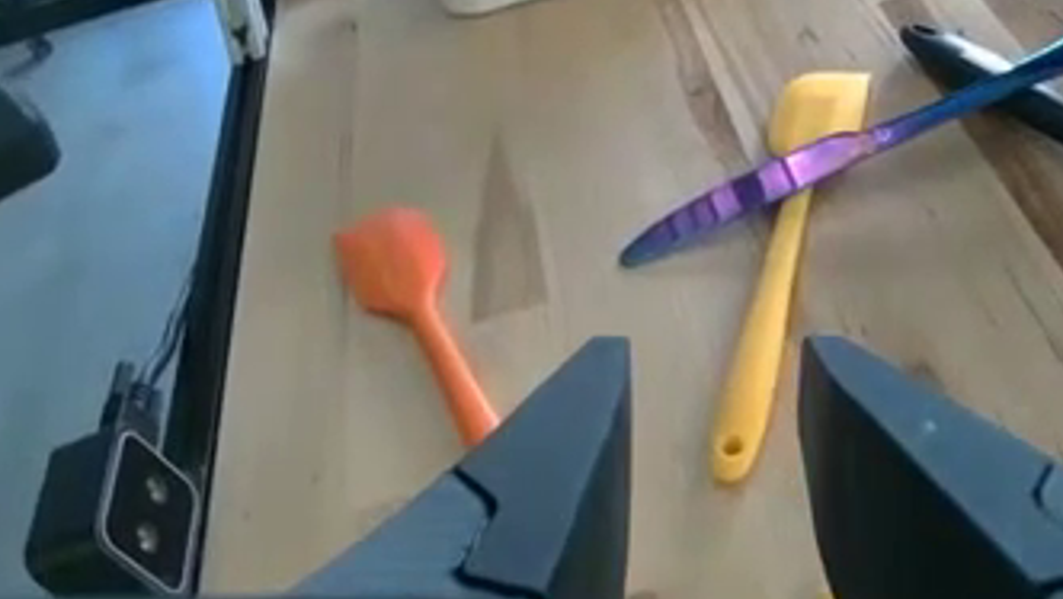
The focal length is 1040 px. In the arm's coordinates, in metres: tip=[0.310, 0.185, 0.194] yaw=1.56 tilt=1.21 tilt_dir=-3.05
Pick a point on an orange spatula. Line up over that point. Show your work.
Orange spatula: at (389, 245)
Where the gripper would land: below the image
Offset right in the image ≈ -0.168 m
Offset up in the image ≈ 0.242 m
Image right, in the arm's axes = (cos(yaw), sin(yaw)) = (cos(1.56), sin(1.56)) = (0.011, 1.000)
Image up, in the arm's axes = (-sin(yaw), cos(yaw)) = (-1.000, 0.011)
Move = offset right * image right + offset up * image up = -0.168 * (0.011, 1.000) + 0.242 * (-1.000, 0.011) = (-0.244, -0.165) m
Target = tip + move = (0.310, 0.185) + (-0.244, -0.165) = (0.066, 0.020) m
Length of the move = sqrt((-0.244)^2 + (-0.165)^2) = 0.295 m
Lined up already (within 0.02 m)? 0.295 >= 0.02, so no
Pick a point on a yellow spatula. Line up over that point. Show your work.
Yellow spatula: at (821, 104)
Where the gripper would land: below the image
Offset right in the image ≈ 0.021 m
Offset up in the image ≈ 0.290 m
Image right, in the arm's axes = (cos(yaw), sin(yaw)) = (cos(1.56), sin(1.56)) = (0.011, 1.000)
Image up, in the arm's axes = (-sin(yaw), cos(yaw)) = (-1.000, 0.011)
Move = offset right * image right + offset up * image up = 0.021 * (0.011, 1.000) + 0.290 * (-1.000, 0.011) = (-0.290, 0.024) m
Target = tip + move = (0.310, 0.185) + (-0.290, 0.024) = (0.020, 0.209) m
Length of the move = sqrt((-0.290)^2 + 0.024^2) = 0.291 m
Lined up already (within 0.02 m)? 0.291 >= 0.02, so no
